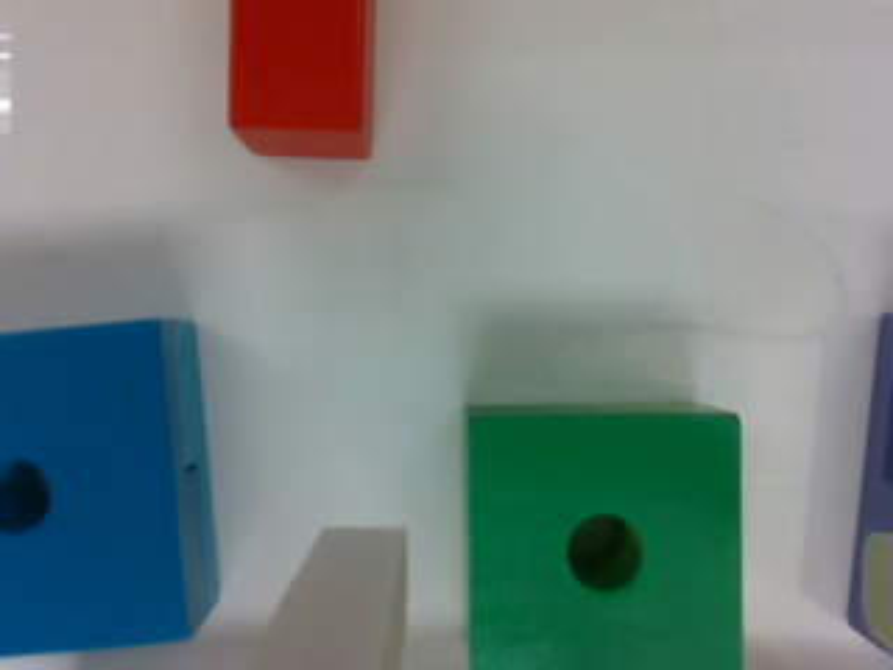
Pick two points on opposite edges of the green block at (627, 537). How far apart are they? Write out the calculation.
Actual size ~ 5.9 cm
Edges: (470, 537), (740, 537)
Size in pixels = 740 - 470 = 270 px
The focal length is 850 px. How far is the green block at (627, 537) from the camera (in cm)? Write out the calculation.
Depth = focal length * actual size / size in pixels = 850 * 5.9 / 270 = 18.6 cm
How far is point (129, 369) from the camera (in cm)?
18.5
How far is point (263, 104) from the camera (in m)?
0.186
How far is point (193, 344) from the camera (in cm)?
21.1
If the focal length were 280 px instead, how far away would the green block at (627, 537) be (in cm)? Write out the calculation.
Depth = focal length * actual size / size in pixels = 280 * 5.9 / 270 = 6.1 cm
